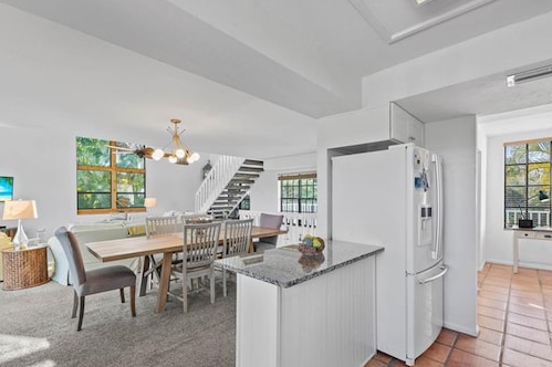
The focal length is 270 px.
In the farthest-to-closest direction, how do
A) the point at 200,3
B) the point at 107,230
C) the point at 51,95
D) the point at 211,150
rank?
the point at 211,150
the point at 107,230
the point at 51,95
the point at 200,3

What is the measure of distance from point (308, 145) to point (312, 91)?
13.7 ft

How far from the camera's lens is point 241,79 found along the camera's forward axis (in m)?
1.89

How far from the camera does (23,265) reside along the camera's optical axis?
3850 millimetres

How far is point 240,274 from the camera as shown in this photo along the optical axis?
62.9 inches

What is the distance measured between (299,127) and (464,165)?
251 centimetres

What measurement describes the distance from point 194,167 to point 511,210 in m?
8.87

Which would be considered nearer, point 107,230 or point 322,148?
point 322,148

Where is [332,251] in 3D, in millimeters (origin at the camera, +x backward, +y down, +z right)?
(-2117, 538, 447)

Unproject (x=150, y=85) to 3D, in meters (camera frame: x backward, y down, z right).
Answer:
(-2.91, -1.03, -1.32)

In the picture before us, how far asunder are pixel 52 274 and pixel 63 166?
4021 millimetres

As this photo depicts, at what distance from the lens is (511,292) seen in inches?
141

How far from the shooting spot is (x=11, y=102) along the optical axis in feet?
11.3

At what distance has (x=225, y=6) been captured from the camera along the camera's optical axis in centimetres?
139

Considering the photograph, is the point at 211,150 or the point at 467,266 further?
the point at 211,150

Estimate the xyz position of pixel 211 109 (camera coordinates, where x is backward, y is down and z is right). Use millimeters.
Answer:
(-3632, -973, -847)

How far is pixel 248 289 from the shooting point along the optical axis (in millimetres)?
1567

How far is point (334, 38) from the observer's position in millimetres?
1808

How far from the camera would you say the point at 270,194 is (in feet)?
26.7

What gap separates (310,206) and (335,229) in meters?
4.82

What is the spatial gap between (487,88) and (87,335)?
3971mm

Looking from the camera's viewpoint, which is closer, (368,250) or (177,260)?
(368,250)

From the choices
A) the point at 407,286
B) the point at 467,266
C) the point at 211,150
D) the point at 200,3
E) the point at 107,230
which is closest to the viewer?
the point at 200,3
